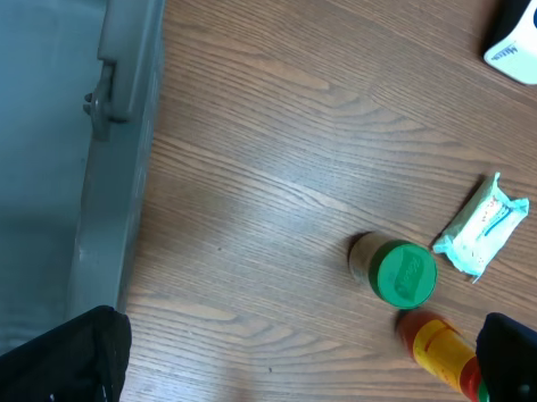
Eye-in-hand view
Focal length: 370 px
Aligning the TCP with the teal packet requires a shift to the right.
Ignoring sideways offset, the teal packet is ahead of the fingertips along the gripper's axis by 30.9 centimetres.
